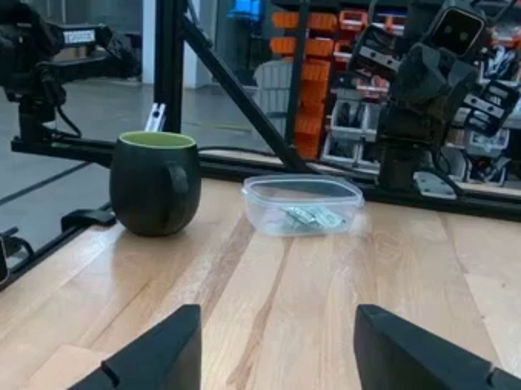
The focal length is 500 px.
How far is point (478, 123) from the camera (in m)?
0.544
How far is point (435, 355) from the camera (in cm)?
8.0
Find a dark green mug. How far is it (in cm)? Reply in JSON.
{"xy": [155, 180], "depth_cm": 51.8}
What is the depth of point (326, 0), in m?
2.758
